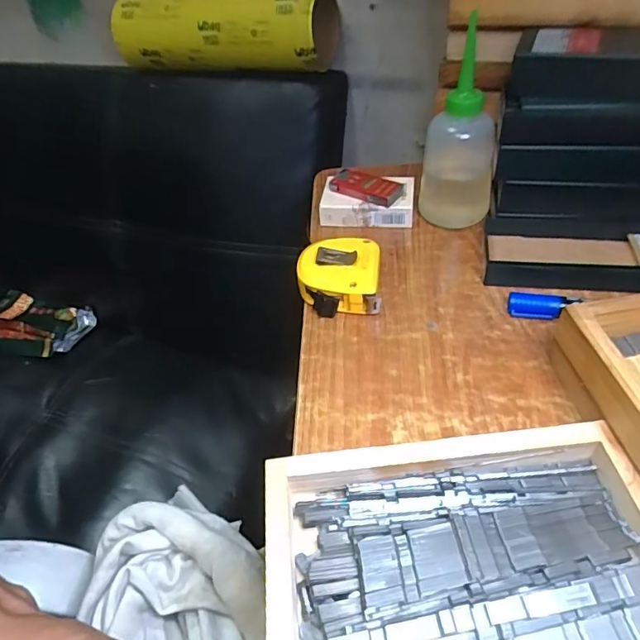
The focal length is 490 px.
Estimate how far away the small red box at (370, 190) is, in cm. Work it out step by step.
Endpoints: (332, 177), (400, 197)
Physical size ≈ 6.9 cm
Size in the image = √((400 − 332)² + (197 − 177)²) = 71 px
Depth = focal length × physical size ÷ size in the image = 490 × 6.9 ÷ 71 = 47.6 cm
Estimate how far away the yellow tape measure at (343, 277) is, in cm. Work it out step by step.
Endpoints: (296, 277), (379, 277)
Physical size ≈ 6.8 cm
Size in the image = 379 − 296 = 83 px
Depth = focal length × physical size ÷ size in the image = 490 × 6.8 ÷ 83 = 40.1 cm
